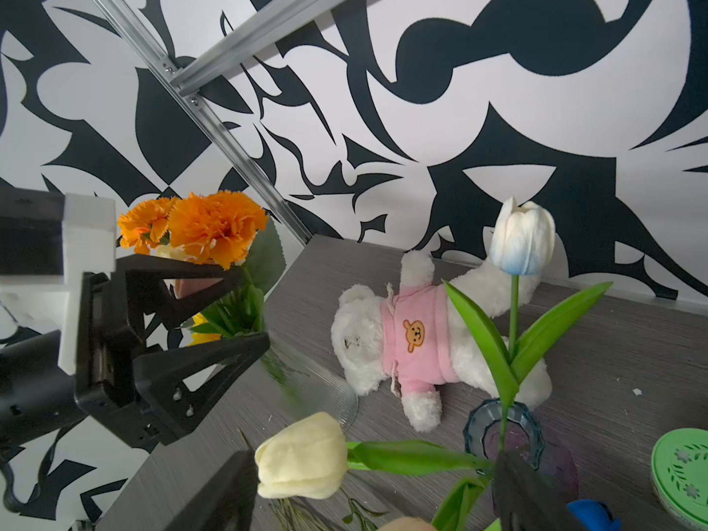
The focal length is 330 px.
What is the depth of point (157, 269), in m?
0.239
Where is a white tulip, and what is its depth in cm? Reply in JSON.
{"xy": [522, 235], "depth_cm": 20.0}
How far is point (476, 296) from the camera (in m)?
0.401
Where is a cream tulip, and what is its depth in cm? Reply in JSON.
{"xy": [302, 455], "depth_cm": 15.2}
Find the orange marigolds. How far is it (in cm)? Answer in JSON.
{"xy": [208, 228], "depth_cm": 26.1}
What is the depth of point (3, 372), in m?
0.194
